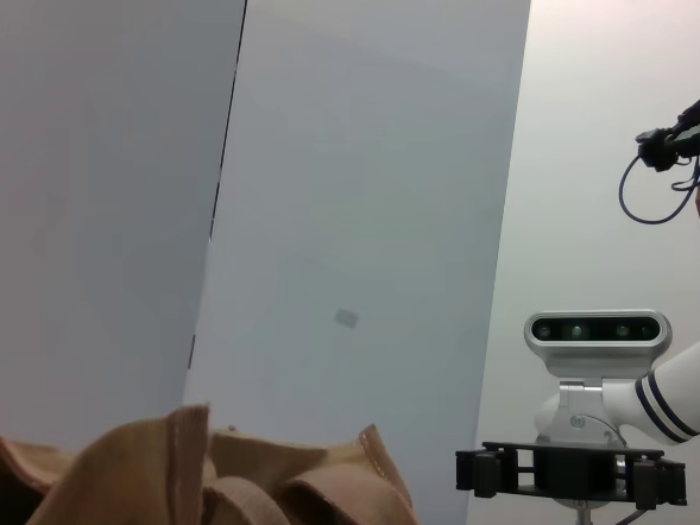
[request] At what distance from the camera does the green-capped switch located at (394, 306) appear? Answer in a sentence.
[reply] I can't answer that: there isn't a green-capped switch in the photo.
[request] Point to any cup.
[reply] I can't tell, because I don't see any cup.
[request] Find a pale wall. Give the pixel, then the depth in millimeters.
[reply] (363, 190), 1016 millimeters
